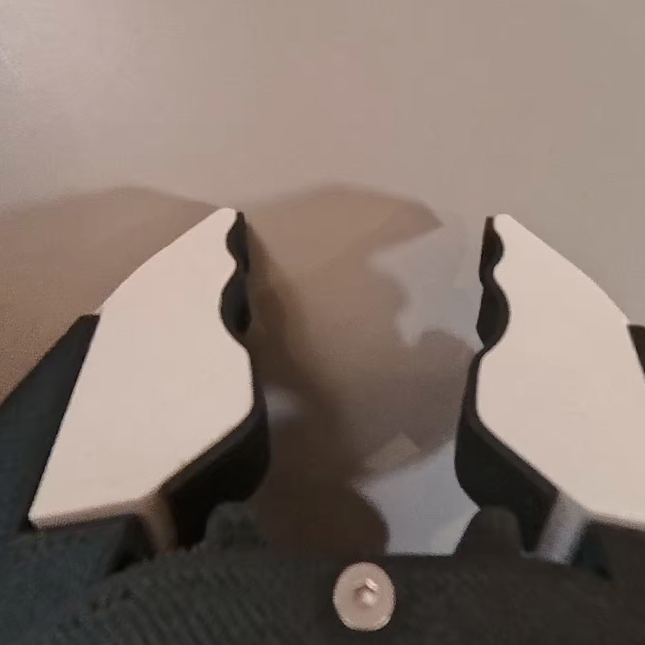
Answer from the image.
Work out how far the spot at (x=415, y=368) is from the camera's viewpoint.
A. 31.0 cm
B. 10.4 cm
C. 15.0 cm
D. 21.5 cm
C
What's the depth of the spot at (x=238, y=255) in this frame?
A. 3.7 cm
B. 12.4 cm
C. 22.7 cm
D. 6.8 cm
B
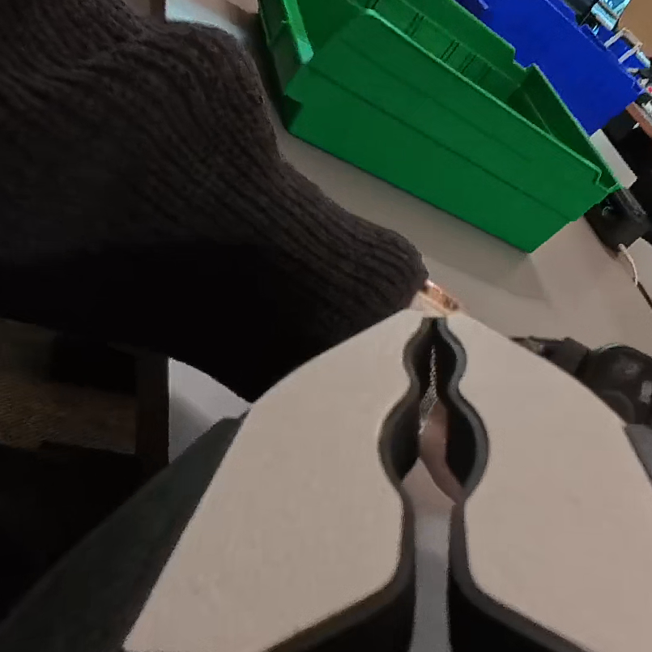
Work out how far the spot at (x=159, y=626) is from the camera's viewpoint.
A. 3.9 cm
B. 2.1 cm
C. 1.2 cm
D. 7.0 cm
D
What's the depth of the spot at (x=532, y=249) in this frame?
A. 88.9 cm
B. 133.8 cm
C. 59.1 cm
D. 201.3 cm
C
